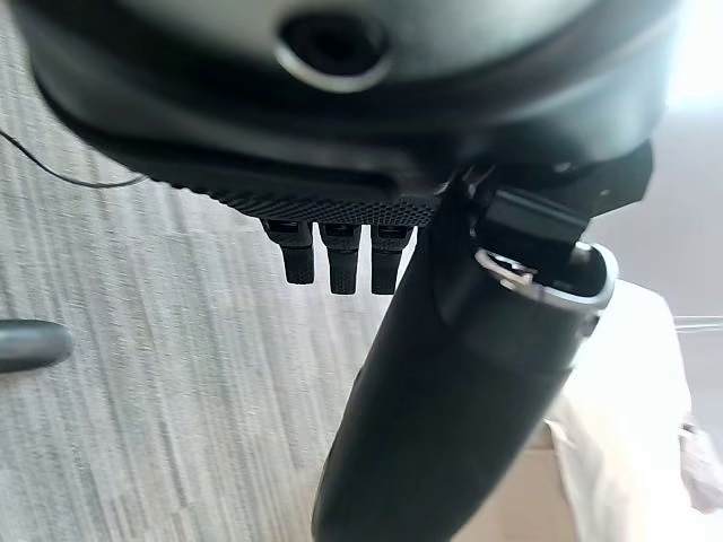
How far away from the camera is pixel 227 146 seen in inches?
2.40

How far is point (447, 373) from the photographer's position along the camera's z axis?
7.7cm

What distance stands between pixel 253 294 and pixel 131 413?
11.87 inches

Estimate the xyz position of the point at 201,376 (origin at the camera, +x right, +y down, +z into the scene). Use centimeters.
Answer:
(-33.3, 17.5, 64.9)

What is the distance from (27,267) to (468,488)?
668 mm

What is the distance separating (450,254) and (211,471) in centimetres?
73.8

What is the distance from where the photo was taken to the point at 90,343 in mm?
530

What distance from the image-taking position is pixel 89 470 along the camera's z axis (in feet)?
1.66

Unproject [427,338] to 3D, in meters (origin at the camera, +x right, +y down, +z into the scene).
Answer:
(0.011, 0.012, 0.078)

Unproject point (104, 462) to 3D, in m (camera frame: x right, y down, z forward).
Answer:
(-0.417, 0.272, 0.520)

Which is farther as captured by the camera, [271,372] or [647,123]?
[271,372]

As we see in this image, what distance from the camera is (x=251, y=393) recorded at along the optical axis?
28.10 inches

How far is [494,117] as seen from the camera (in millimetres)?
56

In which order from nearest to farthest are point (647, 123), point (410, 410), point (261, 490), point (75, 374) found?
point (647, 123) → point (410, 410) → point (75, 374) → point (261, 490)

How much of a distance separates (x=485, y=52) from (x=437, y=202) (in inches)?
1.57

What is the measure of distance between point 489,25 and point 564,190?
45 millimetres

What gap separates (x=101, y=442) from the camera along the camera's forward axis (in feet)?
1.71

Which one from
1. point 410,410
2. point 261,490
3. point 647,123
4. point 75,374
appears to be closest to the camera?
point 647,123

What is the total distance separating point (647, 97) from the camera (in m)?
0.06

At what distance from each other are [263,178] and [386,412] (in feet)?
0.21

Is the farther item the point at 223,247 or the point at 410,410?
the point at 223,247

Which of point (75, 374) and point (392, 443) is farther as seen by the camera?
point (75, 374)

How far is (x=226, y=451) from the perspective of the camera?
2.159ft
